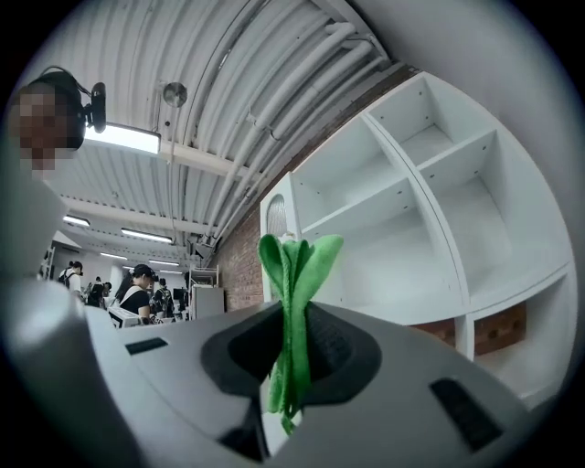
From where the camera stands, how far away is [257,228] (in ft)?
5.347

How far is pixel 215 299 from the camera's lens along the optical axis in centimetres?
215.7

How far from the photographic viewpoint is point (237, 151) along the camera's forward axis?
1.469m

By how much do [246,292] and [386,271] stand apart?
1617 mm

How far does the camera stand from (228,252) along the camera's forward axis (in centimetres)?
247.3

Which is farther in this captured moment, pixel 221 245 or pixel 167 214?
pixel 221 245

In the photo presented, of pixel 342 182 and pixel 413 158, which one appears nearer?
pixel 413 158

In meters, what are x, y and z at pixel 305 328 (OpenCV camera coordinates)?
(0.009, 0.074, 0.095)

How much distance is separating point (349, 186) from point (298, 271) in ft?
2.208

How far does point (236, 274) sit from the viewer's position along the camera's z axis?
6.516 ft

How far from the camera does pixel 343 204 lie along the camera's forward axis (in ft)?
2.207

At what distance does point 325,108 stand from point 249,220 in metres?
1.564

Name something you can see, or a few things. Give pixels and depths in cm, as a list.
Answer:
- bright green cloth (294, 271): 10.7 cm

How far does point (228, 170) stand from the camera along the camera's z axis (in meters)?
1.514

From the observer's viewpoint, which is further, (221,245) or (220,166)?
(221,245)

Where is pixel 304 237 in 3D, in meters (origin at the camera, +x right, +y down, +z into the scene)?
(0.043, 0.015, 0.540)

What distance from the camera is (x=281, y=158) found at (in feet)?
4.464

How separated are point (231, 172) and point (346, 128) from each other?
1238 mm
